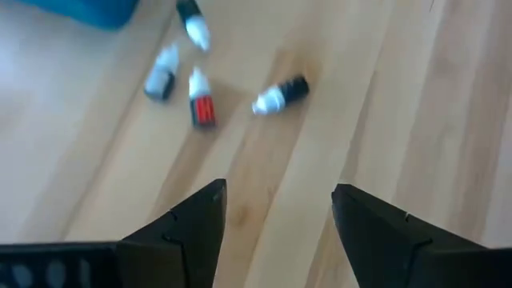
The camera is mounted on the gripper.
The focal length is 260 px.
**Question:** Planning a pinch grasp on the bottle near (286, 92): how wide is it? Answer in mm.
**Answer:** 20mm

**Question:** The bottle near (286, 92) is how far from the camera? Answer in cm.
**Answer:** 21.6cm

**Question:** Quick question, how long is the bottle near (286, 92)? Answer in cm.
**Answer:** 5.3cm

